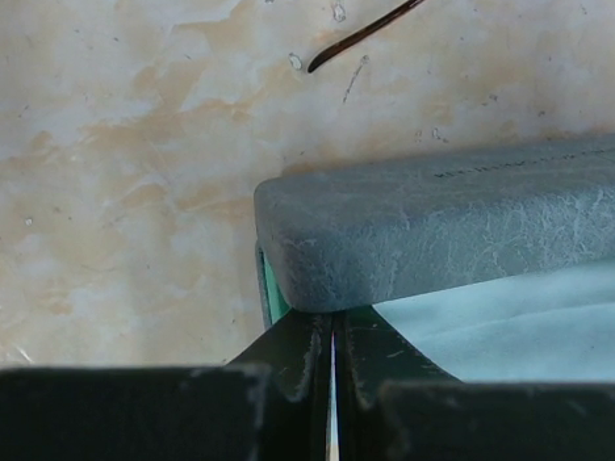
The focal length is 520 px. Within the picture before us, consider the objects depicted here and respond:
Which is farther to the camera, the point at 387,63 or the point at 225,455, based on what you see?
the point at 387,63

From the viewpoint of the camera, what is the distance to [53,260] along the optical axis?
0.556ft

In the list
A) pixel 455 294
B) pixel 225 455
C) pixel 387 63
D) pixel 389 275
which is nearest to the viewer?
pixel 225 455

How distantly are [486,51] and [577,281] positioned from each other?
92mm

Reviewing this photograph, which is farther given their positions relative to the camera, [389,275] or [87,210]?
[87,210]

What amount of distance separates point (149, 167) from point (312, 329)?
0.100m

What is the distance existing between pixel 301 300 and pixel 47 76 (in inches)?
4.69

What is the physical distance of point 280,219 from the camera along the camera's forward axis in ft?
0.386

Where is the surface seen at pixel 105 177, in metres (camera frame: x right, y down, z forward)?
(-0.066, -0.017, 0.171)

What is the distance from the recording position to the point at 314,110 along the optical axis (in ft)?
0.596

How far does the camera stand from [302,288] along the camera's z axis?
0.347 feet

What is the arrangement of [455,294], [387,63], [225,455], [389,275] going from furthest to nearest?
[387,63] > [455,294] > [389,275] > [225,455]

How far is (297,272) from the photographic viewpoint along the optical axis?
10.6 cm

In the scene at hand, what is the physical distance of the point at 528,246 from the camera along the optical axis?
109 mm

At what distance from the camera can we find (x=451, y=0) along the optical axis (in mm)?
189

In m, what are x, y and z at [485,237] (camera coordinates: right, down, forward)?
(0.038, 0.001, 0.107)

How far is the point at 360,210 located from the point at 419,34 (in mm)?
104

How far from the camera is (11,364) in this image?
0.169 meters

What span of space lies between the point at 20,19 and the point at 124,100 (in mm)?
39

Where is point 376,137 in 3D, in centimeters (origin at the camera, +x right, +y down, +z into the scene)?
(2.5, -3.4, 18.6)

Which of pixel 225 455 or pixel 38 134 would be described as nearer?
pixel 225 455

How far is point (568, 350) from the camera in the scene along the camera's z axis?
0.615 feet

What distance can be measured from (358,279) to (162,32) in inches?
4.59
